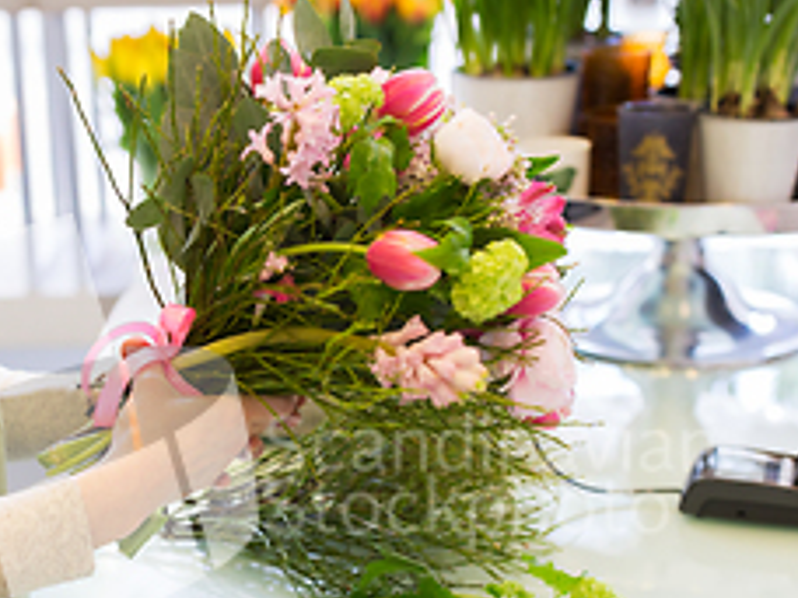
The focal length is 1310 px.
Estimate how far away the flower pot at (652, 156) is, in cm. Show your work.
Endpoints: (658, 97), (658, 202)
True span ≈ 11.6 cm
Apparent span = 202 − 97 = 105 px
Depth = focal length × true span ÷ apparent span = 1310 × 11.6 ÷ 105 = 144.7 cm
